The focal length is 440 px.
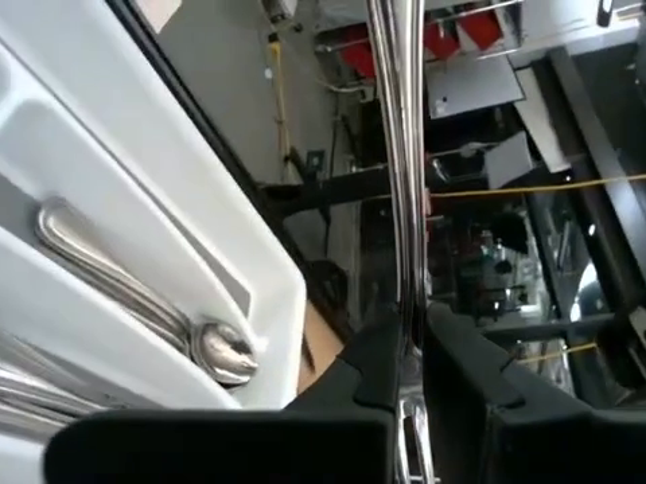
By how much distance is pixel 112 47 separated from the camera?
22.9cm

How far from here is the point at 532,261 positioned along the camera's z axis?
3.94 meters

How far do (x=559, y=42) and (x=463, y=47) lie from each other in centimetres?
90.7

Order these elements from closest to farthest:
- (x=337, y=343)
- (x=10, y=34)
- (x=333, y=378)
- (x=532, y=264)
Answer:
(x=333, y=378) → (x=10, y=34) → (x=337, y=343) → (x=532, y=264)

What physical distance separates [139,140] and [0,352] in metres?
0.14

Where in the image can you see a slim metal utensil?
[396, 162]

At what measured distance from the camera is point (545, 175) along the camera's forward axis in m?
3.68

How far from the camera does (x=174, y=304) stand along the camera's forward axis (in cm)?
29.9

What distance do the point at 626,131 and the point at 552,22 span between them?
1221 millimetres

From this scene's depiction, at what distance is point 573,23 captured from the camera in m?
3.86

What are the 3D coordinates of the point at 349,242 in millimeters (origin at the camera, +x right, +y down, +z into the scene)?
(254, 8, 4083)

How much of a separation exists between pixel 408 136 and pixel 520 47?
4.76 m

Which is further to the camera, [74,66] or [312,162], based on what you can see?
[312,162]

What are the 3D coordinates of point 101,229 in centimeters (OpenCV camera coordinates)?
(-11.9, -0.7, 24.6)

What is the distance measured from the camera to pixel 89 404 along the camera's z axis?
22.4 centimetres

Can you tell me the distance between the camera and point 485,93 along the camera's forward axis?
424.6 cm

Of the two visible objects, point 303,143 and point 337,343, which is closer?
point 337,343

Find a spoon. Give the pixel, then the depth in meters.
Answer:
[141,296], 0.271 meters

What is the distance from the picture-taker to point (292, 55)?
3.42m
